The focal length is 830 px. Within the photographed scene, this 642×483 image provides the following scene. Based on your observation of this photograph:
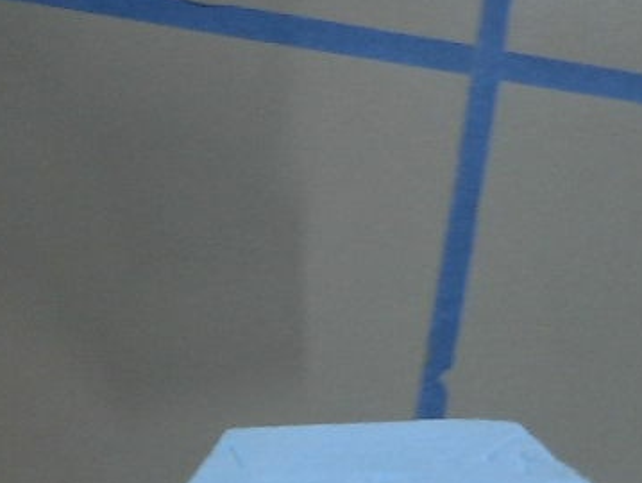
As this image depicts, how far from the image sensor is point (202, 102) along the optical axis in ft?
0.867

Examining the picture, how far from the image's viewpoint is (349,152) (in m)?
0.269

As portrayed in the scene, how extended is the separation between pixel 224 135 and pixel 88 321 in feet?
0.238

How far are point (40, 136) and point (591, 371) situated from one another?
0.639 feet

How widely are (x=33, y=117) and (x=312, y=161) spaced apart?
0.088 meters

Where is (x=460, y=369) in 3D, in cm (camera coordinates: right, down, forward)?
(4.6, 4.2, 27.3)

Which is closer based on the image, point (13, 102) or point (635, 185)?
point (13, 102)

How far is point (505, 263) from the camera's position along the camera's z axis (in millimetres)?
275

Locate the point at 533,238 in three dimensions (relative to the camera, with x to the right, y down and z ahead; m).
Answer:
(0.071, -0.001, 0.276)

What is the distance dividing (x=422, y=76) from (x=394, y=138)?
0.89 inches

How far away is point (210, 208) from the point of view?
265 millimetres

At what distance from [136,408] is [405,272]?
9.6 cm

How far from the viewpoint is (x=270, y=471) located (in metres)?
0.134

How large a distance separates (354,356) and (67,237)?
0.099 m

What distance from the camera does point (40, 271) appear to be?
0.852 feet

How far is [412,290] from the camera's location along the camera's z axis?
0.891 ft

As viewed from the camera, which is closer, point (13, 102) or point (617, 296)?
point (13, 102)

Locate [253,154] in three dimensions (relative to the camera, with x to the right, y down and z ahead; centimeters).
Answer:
(-2.2, -2.8, 26.6)

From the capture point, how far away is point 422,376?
0.272 metres

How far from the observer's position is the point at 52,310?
26.0 centimetres
